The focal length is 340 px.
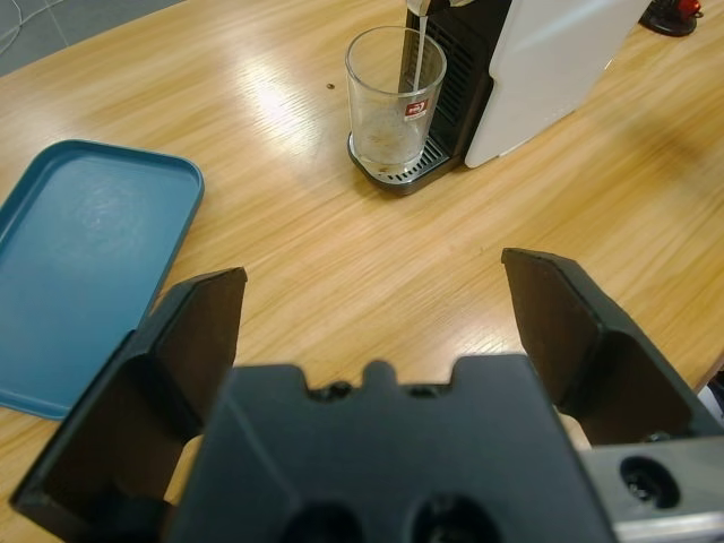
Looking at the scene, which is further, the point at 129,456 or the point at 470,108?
the point at 470,108

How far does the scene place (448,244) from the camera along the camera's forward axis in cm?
31.1

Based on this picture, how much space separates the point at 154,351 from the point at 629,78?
22.50 inches

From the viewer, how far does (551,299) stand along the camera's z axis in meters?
0.092

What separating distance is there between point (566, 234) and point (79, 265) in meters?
0.438

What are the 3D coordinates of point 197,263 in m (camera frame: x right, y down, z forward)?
(-0.150, -0.026, 0.293)

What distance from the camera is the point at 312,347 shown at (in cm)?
27.1

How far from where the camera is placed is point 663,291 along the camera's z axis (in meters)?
0.304

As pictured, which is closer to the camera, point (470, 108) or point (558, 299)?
point (558, 299)

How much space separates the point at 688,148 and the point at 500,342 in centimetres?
33.6

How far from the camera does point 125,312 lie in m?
0.272

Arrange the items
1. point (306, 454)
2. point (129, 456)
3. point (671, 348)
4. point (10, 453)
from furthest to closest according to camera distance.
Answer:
point (671, 348) > point (10, 453) > point (129, 456) > point (306, 454)

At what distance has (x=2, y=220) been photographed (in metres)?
0.290

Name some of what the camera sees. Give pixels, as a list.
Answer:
- upright clear glass (395, 104)

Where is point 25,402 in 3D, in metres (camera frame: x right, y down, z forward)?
(-0.256, 0.081, 0.243)

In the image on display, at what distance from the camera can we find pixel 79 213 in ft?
0.994

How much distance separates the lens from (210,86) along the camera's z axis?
0.369 m

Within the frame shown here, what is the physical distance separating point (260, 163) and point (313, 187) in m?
0.060
